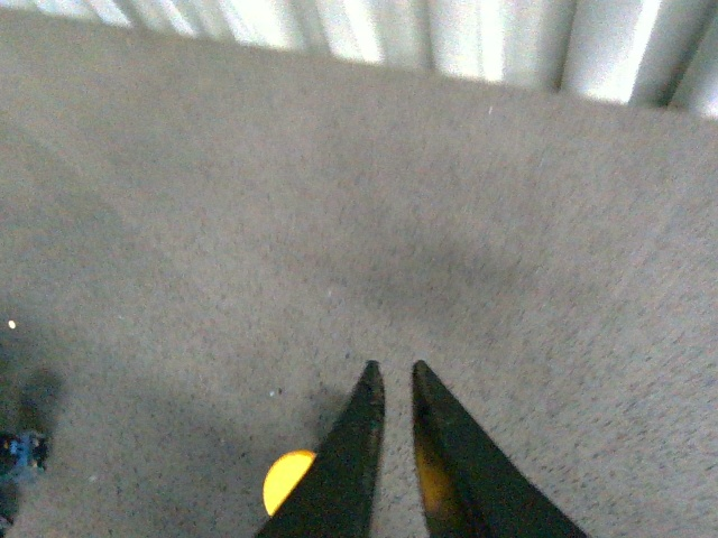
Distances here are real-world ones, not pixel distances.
Question: How long would a straight line from the spot at pixel (268,53) to the spot at pixel (558,63) be? A rough figure will do.
Answer: 30 centimeters

Question: What is the depth value of the spot at pixel (558,63)? A rough figure will do.
Answer: 41 centimeters

Question: Which of the spot at pixel (654,299) and the spot at pixel (268,53) is at the greater distance from the camera?
Answer: the spot at pixel (268,53)

